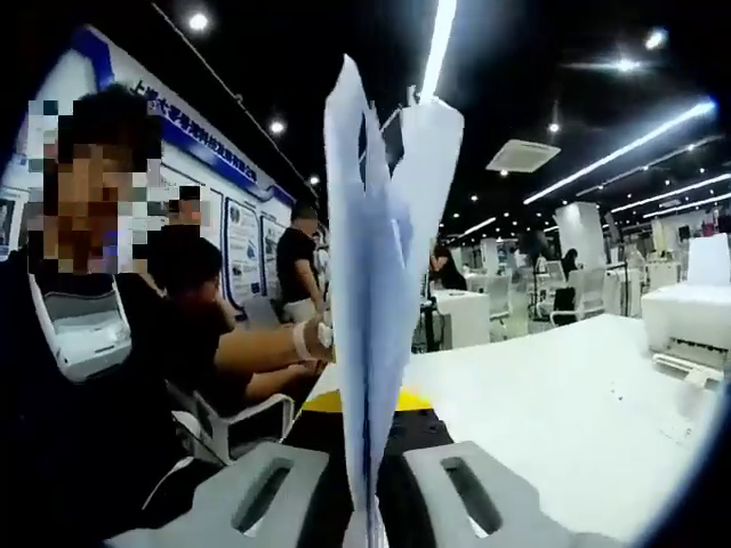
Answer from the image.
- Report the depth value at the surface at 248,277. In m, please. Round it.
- around 2.3 m
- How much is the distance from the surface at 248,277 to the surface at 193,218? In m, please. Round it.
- around 1.0 m
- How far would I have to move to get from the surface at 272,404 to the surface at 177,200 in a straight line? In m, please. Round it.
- around 1.5 m
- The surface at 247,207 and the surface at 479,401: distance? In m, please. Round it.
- around 2.7 m
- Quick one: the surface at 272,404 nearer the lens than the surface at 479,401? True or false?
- false
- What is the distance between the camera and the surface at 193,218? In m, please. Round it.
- around 1.5 m
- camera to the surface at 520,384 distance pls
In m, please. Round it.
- around 0.4 m
